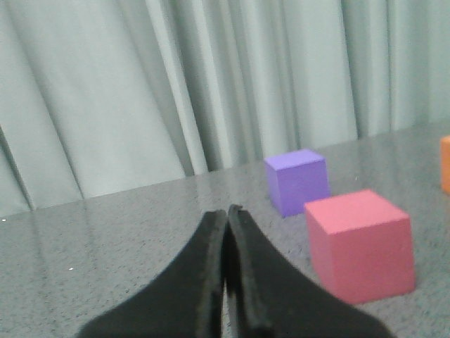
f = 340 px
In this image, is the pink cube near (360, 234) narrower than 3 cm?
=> no
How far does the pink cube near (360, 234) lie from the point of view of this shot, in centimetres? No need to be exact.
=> 24
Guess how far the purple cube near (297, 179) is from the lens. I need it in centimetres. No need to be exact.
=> 40
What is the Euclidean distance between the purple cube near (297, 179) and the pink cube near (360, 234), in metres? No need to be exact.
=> 0.17
